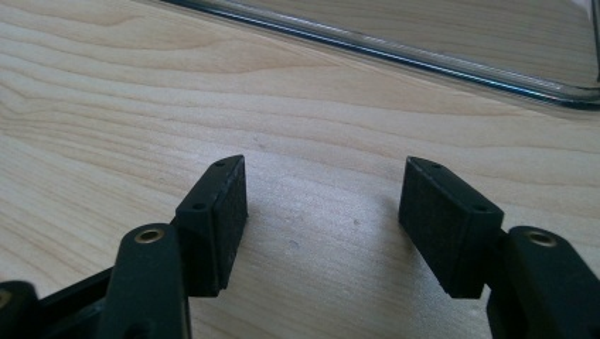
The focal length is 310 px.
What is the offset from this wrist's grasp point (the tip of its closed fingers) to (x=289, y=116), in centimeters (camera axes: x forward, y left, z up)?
(1.6, 1.3, 2.9)

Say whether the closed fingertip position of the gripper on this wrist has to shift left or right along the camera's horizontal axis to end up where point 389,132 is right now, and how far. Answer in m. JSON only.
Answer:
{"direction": "right", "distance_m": 0.028}

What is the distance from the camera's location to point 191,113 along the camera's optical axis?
12.9 centimetres

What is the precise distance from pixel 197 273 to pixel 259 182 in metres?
0.050

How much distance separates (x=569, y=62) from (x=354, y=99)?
4.19 inches

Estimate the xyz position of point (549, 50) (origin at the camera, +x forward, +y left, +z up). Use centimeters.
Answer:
(14.9, -12.2, 5.8)

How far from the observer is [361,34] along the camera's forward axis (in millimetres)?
154

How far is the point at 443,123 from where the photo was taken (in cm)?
12.7

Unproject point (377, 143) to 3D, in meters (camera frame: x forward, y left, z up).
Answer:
(0.122, -0.031, 0.010)

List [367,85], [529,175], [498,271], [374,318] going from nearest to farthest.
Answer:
[498,271] → [374,318] → [529,175] → [367,85]

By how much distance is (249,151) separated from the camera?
12.0 centimetres

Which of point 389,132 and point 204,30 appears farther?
point 204,30

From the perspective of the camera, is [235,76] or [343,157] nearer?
[343,157]

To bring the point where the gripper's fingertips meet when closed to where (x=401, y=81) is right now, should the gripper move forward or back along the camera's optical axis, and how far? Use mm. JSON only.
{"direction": "forward", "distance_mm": 27}

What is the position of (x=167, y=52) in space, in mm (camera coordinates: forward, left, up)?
(148, 64, 56)

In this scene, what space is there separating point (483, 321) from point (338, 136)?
7.8 cm

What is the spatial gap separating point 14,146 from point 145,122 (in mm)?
50

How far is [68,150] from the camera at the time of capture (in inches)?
4.74

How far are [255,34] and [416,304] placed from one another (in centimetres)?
13.8

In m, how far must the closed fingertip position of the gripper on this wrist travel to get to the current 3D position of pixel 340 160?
0.014

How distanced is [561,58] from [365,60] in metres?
0.094

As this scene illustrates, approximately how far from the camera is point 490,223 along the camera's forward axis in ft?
0.216

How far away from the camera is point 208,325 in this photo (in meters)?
0.090

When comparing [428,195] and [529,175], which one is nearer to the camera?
[428,195]

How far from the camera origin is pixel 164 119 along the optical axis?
0.420ft

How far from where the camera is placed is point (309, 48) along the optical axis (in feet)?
0.490

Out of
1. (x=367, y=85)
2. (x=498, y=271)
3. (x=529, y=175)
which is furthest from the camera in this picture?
(x=367, y=85)
